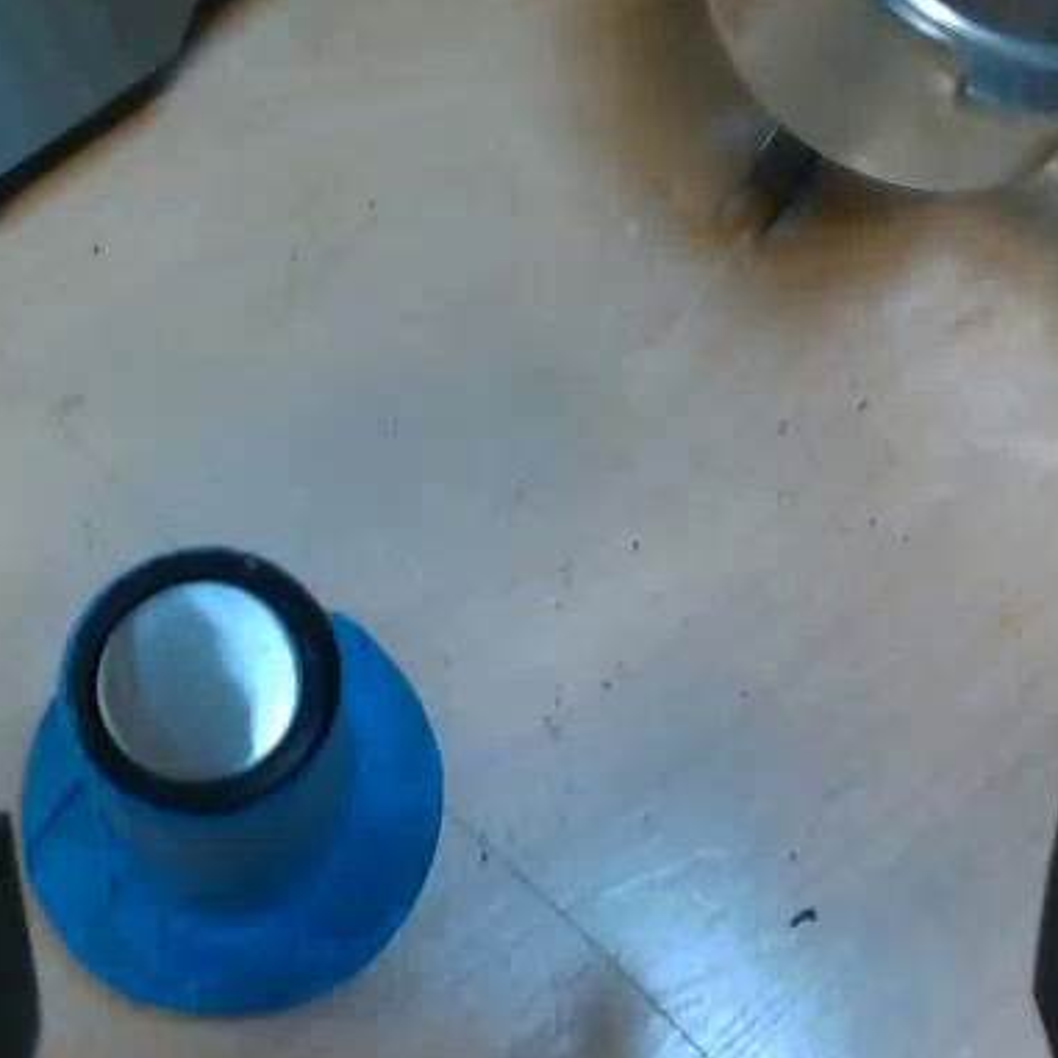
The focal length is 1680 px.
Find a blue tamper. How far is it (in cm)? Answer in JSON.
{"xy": [234, 762], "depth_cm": 14.6}
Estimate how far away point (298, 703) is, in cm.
14.8
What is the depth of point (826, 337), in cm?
24.3
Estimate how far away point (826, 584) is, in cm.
23.0
